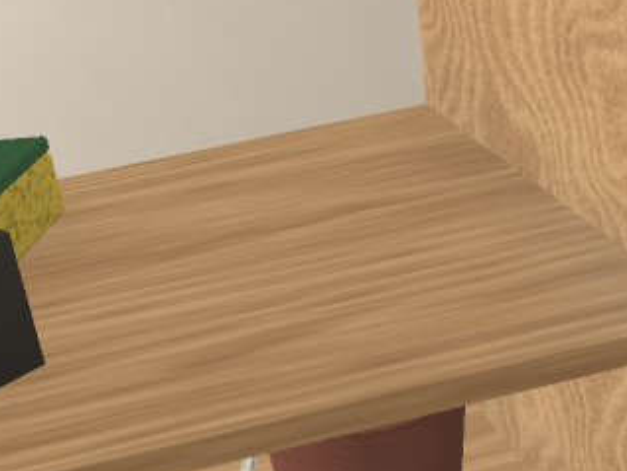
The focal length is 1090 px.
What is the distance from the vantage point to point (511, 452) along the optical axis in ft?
1.700

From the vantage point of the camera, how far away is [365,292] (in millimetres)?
358

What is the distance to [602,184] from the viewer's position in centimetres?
37.2

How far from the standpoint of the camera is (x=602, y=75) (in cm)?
35.7

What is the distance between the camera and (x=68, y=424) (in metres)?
0.304

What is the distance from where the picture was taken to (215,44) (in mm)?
880

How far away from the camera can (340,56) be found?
869mm

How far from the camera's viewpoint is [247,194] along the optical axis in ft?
1.503
